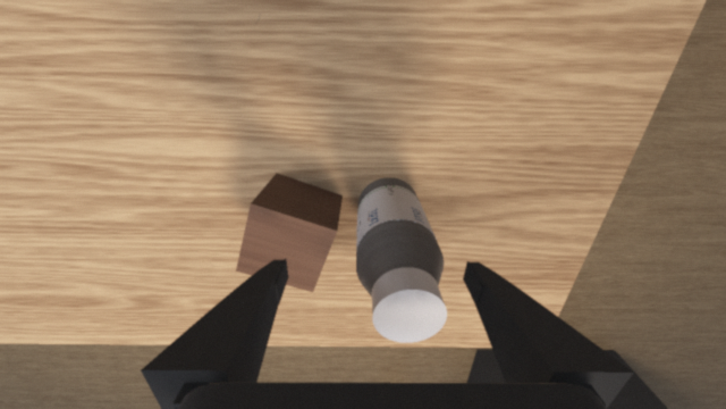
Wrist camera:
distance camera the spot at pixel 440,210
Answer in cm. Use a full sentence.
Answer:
The distance between the lens and the spot at pixel 440,210 is 20.2cm.
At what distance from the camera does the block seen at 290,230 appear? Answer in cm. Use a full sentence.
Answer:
From the lens, the block seen at 290,230 is about 15.2cm away.
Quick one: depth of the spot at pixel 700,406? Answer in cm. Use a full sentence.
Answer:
The spot at pixel 700,406 sits 167.8cm from the camera.
